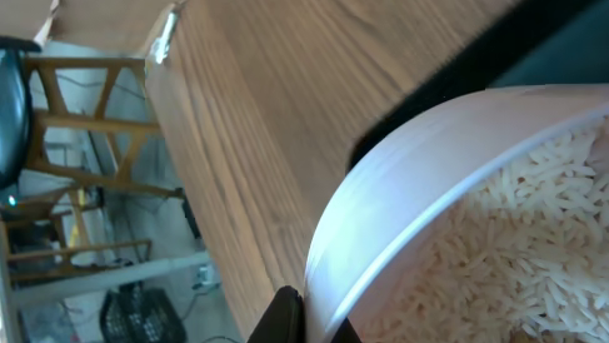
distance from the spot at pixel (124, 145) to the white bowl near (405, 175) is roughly 205 cm
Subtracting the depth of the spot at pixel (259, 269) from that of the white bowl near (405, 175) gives -27 cm.
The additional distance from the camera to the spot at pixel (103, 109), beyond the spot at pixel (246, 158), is 153 cm.
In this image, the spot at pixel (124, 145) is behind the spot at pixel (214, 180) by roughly 154 cm.
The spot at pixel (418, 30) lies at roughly 24 cm from the camera.
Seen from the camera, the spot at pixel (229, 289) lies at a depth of 39 cm.
